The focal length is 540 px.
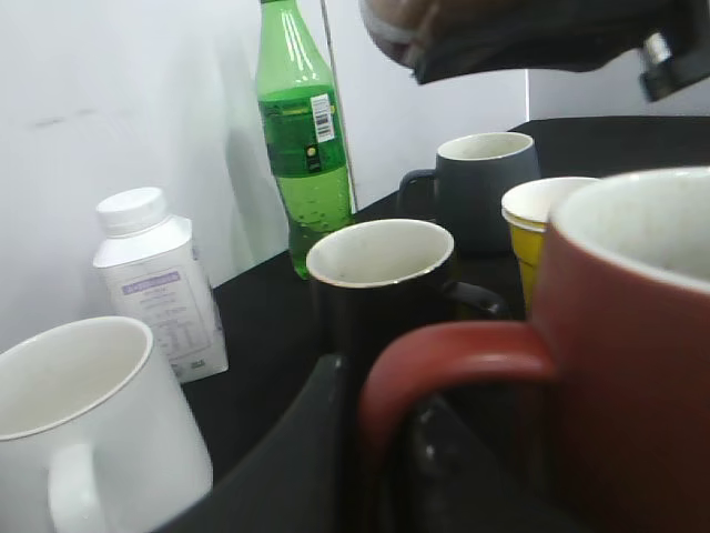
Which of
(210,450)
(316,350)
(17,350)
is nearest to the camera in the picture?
(17,350)

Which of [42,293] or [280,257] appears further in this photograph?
[280,257]

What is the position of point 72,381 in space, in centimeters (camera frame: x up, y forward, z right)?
(-6.4, 26.4, -13.6)

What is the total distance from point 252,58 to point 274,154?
0.366ft

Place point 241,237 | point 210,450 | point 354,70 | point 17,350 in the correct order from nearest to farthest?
point 17,350 < point 210,450 < point 241,237 < point 354,70

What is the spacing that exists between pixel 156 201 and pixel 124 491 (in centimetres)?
17.0

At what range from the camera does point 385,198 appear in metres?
0.613

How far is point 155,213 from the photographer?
32.7 cm

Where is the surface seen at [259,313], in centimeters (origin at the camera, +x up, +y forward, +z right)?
(-5.1, 41.8, -7.4)

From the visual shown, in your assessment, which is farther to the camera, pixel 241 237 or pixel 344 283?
pixel 241 237

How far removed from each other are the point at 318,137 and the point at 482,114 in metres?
0.397

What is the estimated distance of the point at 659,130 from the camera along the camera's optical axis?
66.9 centimetres

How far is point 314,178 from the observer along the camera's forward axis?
1.362ft

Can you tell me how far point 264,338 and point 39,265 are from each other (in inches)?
6.38

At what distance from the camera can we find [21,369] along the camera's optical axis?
0.829 ft

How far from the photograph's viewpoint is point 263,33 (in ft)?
1.311

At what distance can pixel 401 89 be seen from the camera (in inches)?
24.09

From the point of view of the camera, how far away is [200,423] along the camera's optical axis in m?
0.312

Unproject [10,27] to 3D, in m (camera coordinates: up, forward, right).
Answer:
(0.138, 0.345, -0.217)

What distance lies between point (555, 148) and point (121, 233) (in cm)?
53.0

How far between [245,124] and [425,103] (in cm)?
25.4

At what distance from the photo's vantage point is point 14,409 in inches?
9.63
